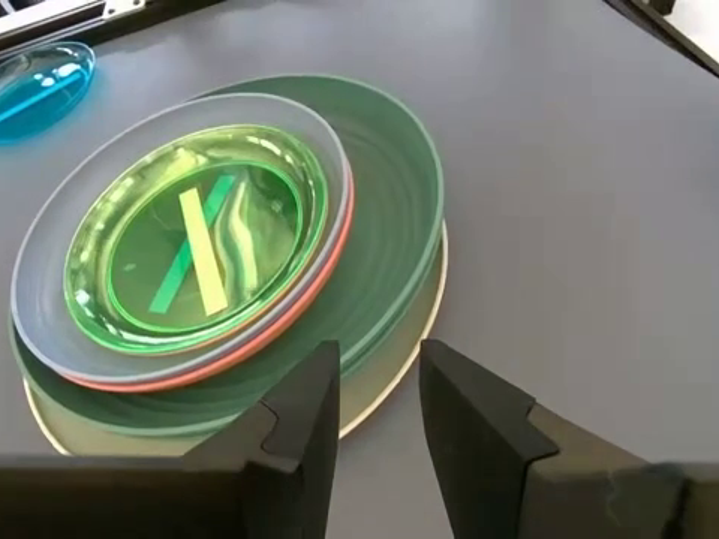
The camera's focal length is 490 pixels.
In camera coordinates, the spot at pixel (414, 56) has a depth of 39.7 cm.
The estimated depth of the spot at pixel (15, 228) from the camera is 37.2 cm.
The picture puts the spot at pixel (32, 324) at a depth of 24.3 cm.
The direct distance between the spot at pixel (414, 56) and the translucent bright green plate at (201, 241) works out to 23.9 cm.
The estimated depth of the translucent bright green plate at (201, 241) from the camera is 27.9 cm.
